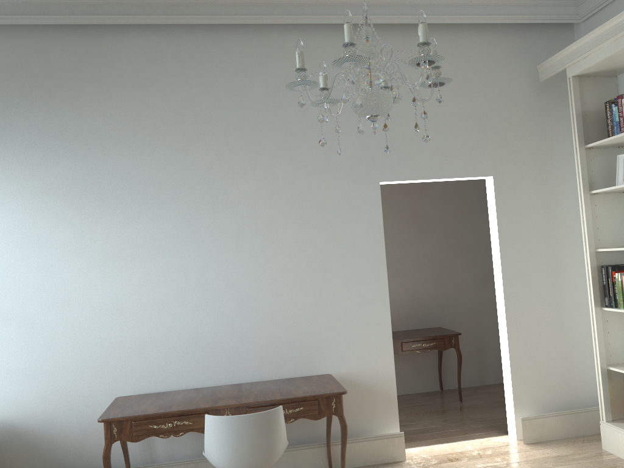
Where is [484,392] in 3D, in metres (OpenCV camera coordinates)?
(1.74, 1.60, 5.45)

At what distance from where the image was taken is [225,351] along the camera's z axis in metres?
3.76

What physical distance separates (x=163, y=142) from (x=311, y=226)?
1204mm

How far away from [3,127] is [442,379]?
181 inches

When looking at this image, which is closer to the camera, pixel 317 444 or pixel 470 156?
pixel 317 444

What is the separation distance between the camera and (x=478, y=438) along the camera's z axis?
13.6 feet

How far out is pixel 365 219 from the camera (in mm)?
3977

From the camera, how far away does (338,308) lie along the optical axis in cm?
391

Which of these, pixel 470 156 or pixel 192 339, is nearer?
pixel 192 339

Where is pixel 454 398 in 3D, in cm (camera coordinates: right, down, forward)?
(140, 162, 531)

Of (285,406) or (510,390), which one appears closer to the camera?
(285,406)

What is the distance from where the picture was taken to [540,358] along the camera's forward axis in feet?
13.6

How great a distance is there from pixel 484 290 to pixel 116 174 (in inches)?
156

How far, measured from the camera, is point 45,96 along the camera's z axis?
3.67 metres

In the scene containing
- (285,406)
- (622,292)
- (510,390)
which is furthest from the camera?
(510,390)

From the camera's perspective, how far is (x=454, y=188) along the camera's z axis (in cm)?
583

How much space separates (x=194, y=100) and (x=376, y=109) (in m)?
2.20

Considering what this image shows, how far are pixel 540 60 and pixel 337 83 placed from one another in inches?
117

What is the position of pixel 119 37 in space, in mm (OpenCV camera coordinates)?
(-1344, -1374, 3777)

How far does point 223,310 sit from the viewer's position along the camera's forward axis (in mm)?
3777

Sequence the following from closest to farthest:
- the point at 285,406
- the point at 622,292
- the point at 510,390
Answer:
the point at 285,406 → the point at 622,292 → the point at 510,390

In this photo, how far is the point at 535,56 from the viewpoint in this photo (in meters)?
4.28

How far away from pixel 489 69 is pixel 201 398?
10.5ft
